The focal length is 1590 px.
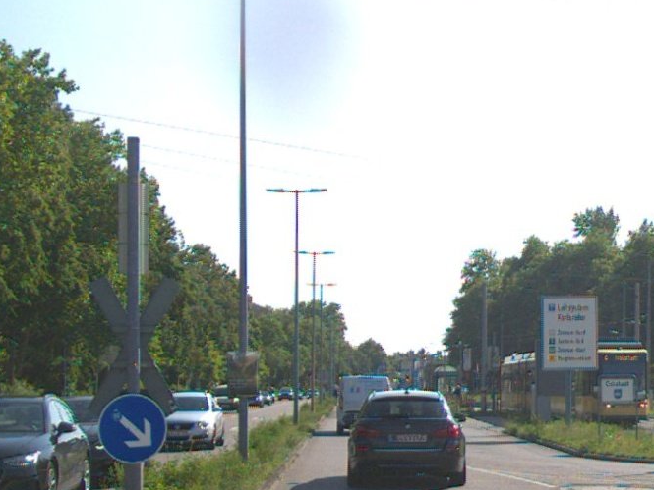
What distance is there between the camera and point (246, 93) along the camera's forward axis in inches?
1207

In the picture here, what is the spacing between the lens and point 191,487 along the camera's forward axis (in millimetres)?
18426

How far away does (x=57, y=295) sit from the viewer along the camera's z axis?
273ft

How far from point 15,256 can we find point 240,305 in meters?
43.5

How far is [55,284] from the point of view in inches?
3246

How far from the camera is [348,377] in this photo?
5526cm

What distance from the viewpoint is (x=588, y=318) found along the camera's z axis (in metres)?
53.2

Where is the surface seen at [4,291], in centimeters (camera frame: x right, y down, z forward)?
(-1421, 204, 7427)

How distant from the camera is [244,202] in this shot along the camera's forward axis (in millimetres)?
30406

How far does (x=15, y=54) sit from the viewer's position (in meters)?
55.8

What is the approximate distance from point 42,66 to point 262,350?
29.2m

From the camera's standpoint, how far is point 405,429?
23.7 metres

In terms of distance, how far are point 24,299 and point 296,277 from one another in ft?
71.3

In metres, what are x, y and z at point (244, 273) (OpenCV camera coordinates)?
(-1.52, 0.52, 30.29)

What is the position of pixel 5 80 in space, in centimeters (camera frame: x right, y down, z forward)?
(-957, -469, 5077)

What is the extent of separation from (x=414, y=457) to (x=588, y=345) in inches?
1199

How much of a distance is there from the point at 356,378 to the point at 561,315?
7425mm
